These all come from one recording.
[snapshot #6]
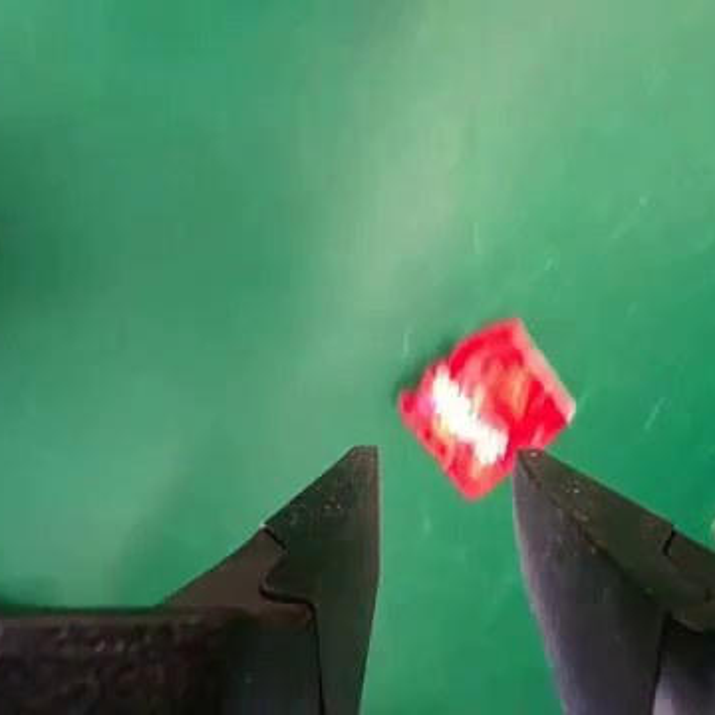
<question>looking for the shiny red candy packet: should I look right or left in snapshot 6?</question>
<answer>right</answer>
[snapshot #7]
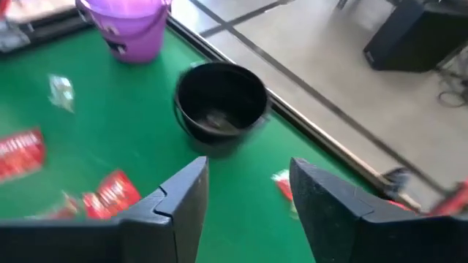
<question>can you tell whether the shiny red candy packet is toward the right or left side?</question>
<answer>left</answer>
